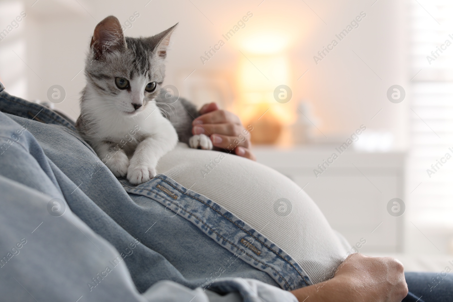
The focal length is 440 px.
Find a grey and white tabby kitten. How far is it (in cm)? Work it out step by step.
Location: (131, 102)
Edges: (111, 15), (149, 179)
Span in pixels = sqrt((149 - 111)**2 + (179 - 15)**2) = 168 px
Actual span ~ 21.0 cm
Depth = focal length * actual span / span in pixels = 440 * 21.0 / 168 = 55.0 cm
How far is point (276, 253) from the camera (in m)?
0.385
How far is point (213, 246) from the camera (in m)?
0.383
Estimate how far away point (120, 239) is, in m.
0.356
